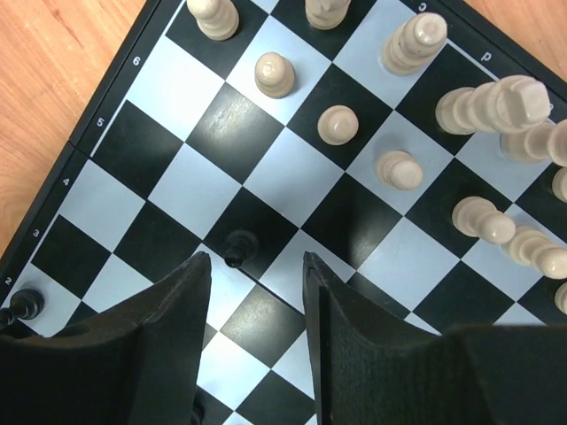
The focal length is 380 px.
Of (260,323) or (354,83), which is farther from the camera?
(260,323)

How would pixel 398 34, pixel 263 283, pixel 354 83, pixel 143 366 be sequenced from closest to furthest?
1. pixel 143 366
2. pixel 398 34
3. pixel 354 83
4. pixel 263 283

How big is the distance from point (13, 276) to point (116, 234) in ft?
0.203

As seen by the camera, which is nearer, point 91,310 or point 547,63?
point 547,63

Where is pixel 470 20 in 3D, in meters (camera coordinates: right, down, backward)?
(0.071, -0.073, -0.146)

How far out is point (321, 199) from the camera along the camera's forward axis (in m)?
0.165

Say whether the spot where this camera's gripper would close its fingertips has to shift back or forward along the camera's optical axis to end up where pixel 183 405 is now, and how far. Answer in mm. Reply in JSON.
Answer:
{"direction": "back", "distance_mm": 51}

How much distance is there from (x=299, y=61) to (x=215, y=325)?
4.91 inches

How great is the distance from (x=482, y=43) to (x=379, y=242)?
87mm

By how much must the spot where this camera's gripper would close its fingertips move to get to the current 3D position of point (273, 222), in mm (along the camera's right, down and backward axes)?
(6, -14, -20)

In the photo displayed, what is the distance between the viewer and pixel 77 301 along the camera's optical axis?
18.5 centimetres

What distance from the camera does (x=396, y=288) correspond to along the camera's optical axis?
0.171 meters

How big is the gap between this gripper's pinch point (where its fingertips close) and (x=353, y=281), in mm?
50

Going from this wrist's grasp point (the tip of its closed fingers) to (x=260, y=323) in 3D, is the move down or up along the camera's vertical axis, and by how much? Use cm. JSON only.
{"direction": "down", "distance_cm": 3.4}

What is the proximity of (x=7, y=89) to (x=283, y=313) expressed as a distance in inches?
6.85

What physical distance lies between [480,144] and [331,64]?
6.8 cm

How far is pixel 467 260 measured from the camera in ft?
0.545

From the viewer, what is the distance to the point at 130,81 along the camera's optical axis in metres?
0.161

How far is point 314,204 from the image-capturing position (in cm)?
16.6

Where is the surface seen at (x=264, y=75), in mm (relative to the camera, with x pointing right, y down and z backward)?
(-7, -47, -132)

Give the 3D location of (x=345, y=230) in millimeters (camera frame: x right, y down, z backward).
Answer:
(27, 8, -167)

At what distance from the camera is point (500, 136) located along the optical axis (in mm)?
154

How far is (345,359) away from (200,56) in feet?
0.449

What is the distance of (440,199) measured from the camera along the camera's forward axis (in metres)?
0.161

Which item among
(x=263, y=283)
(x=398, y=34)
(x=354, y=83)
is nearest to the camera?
(x=398, y=34)

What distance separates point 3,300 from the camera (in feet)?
0.620

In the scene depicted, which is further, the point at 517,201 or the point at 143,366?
the point at 517,201
